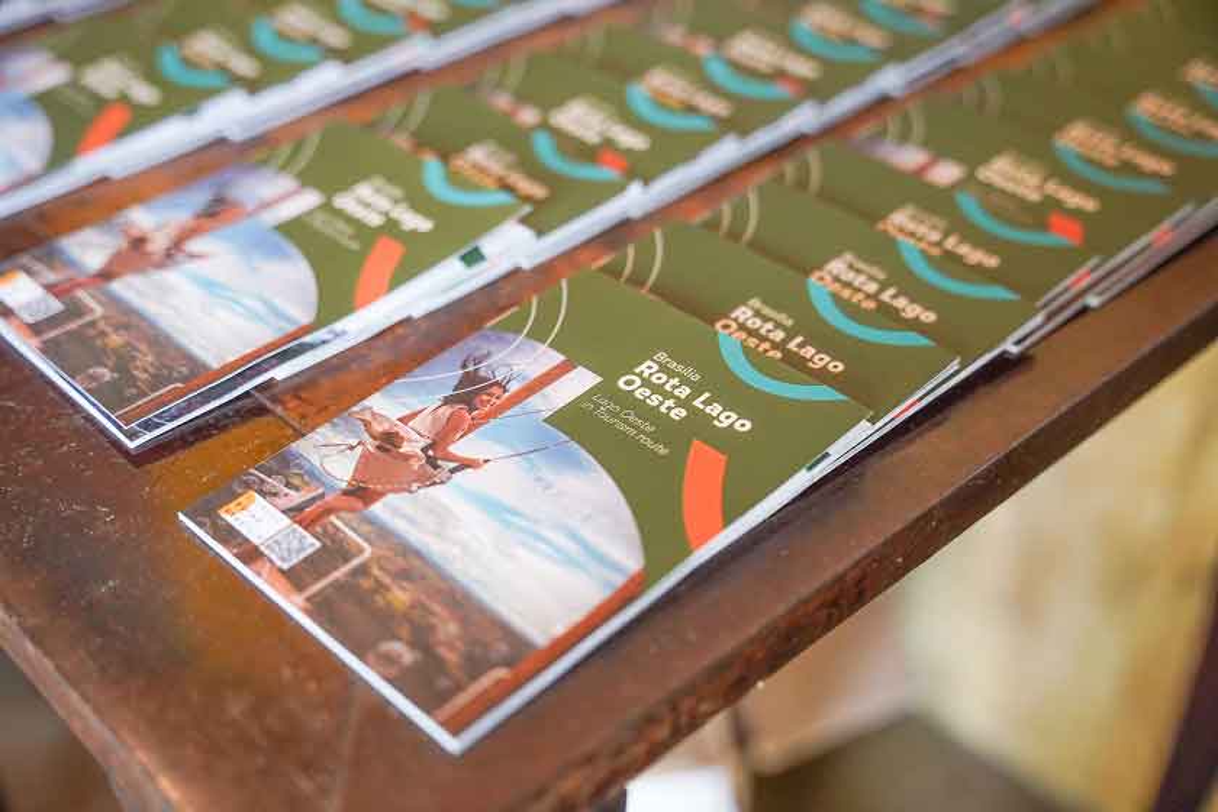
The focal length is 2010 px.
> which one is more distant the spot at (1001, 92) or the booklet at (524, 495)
The spot at (1001, 92), by depth.
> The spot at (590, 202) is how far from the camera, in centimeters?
73.6 cm from the camera.
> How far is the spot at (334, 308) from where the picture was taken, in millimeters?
The camera is 678 mm from the spot at (334, 308).
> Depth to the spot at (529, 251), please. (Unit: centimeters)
71.9 cm or so.
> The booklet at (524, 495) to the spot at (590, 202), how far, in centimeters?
I'd say 16.5 cm.
